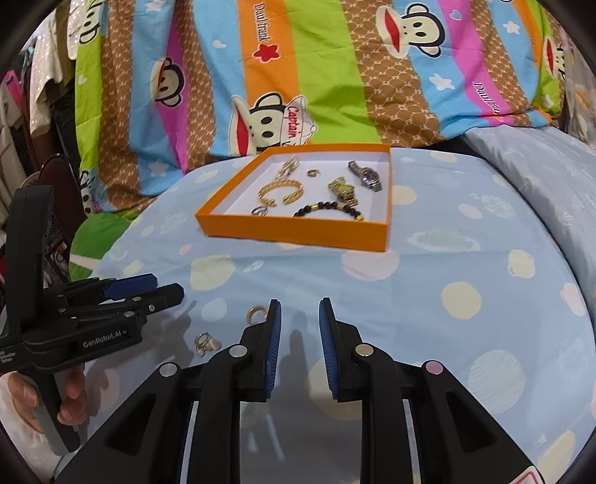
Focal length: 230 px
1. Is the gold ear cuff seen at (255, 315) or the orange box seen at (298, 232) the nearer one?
The gold ear cuff.
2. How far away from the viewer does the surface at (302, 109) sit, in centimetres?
It's 46.6 centimetres away.
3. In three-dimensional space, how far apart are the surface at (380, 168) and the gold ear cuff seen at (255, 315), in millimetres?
It's about 270 millimetres.
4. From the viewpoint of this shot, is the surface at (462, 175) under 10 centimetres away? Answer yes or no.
No
